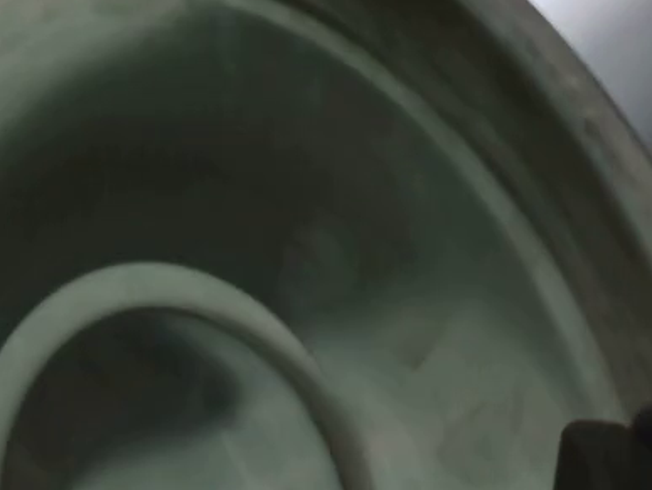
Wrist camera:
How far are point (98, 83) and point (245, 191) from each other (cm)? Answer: 3.2 centimetres
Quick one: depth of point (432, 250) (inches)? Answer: 6.3 inches
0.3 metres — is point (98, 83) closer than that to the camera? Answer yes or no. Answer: Yes
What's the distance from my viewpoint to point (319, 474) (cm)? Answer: 19.2 centimetres
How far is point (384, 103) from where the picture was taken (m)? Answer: 0.156 metres
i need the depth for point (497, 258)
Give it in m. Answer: 0.152 metres
